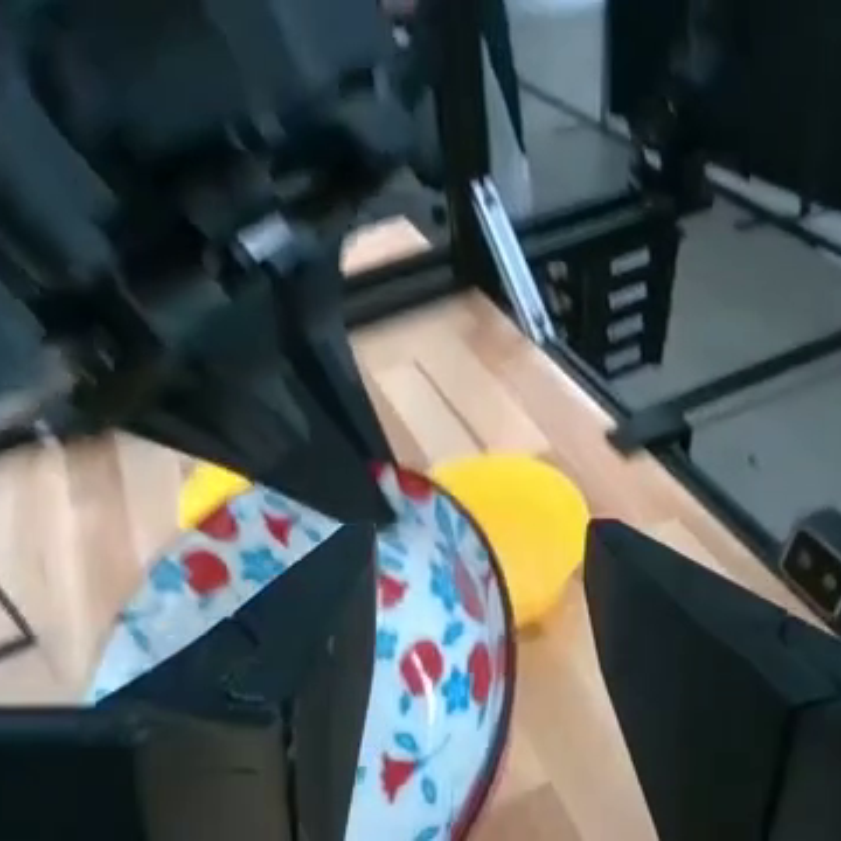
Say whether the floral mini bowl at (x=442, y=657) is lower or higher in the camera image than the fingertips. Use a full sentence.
The floral mini bowl at (x=442, y=657) is lower in the camera image.
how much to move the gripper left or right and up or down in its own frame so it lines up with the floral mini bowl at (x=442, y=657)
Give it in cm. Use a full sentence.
To line the gripper up with the floral mini bowl at (x=442, y=657) in its own frame, it should move 0.4 cm to the left and 6.9 cm down.
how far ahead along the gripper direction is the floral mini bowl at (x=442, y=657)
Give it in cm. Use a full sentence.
Depth-wise, along the approach, the floral mini bowl at (x=442, y=657) lies in front of the fingers by 6.9 cm.
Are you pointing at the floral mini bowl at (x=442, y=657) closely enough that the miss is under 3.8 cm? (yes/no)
No
